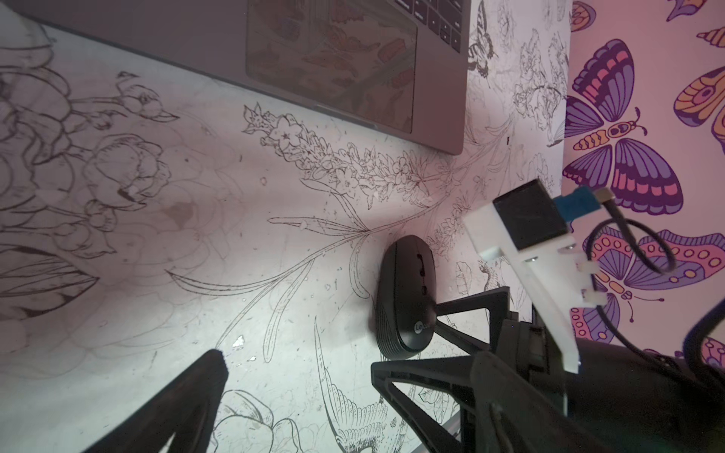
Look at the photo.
Relative to the end effector, the mouse falls on the right.
From where the picture was taken, the mouse is about 7.8 inches away.
